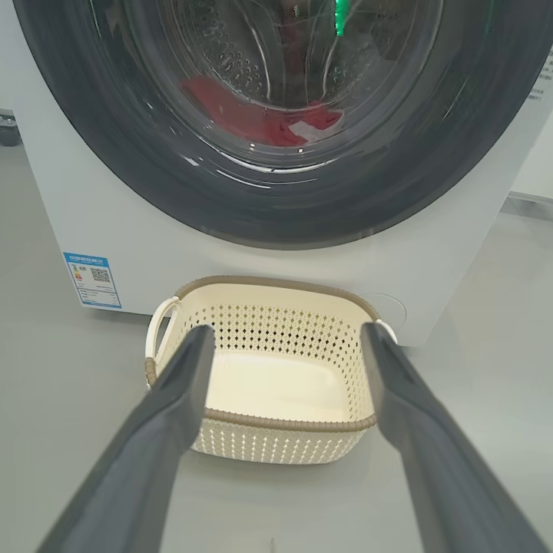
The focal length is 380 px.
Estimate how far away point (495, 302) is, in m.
0.793
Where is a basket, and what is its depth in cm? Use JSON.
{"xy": [289, 404], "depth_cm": 54.7}
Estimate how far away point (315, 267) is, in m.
0.518
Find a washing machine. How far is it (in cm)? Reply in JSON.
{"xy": [283, 139], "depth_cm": 43.2}
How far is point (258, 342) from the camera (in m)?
0.588
